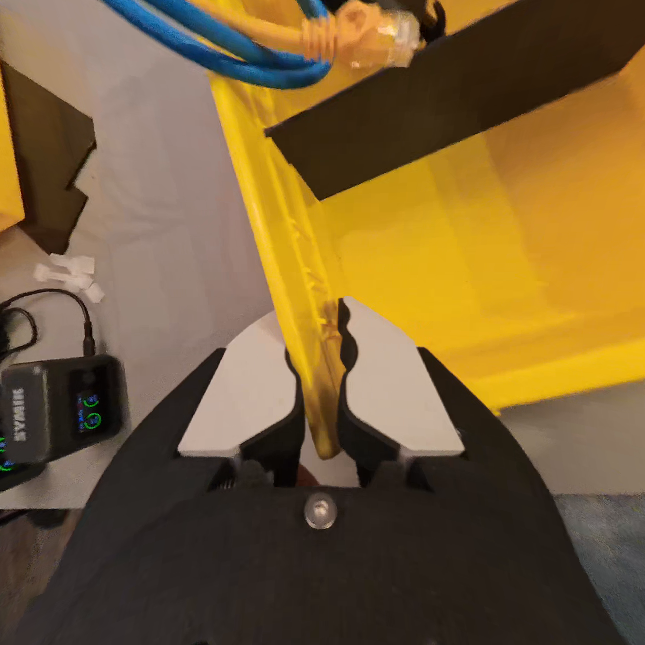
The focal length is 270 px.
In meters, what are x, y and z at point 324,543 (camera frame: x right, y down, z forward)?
(0.000, 0.037, 0.045)

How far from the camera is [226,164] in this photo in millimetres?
217

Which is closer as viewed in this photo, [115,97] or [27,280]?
[115,97]

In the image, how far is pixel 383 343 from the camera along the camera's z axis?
3.74 inches

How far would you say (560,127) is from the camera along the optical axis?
0.16 meters

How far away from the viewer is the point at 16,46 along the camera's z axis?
29.1cm

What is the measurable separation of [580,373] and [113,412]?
32.9 cm

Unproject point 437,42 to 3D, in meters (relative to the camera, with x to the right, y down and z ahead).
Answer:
(0.045, -0.109, 0.105)

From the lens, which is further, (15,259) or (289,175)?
(15,259)

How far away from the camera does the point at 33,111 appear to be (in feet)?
0.93

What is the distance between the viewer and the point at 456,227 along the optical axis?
6.71 inches

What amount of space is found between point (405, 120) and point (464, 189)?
60 mm

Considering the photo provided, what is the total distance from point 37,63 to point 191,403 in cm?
44.5

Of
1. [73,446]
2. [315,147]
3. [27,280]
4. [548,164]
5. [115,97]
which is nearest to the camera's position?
[315,147]

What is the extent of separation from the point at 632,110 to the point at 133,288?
35.8cm

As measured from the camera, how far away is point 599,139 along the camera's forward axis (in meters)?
0.15

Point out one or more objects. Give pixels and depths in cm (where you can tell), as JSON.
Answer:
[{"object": "black divider", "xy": [436, 115], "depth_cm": 14.1}, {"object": "looped blue ethernet cord", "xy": [232, 69]}, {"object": "thin black cable", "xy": [88, 331]}, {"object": "yellow bin", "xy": [488, 279], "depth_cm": 16.6}]

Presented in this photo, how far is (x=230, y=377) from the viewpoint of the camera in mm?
82
